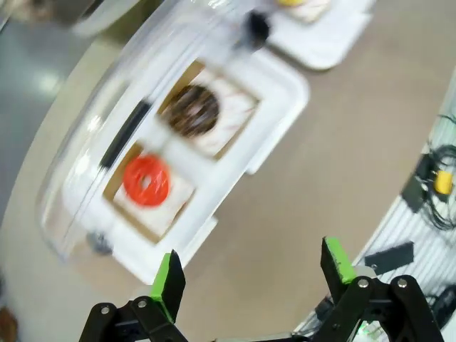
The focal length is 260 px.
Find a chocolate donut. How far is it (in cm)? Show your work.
Position in the image: (192, 112)
Endpoints: (175, 130), (212, 93)
Span in pixels = sqrt((212 - 175)^2 + (130 - 93)^2) = 52 px
Actual span ≈ 8.9 cm
Depth = focal length * actual span / span in pixels = 260 * 8.9 / 52 = 44.5 cm
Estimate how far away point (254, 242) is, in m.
0.450
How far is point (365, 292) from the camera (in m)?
0.083
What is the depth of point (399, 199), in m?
0.551
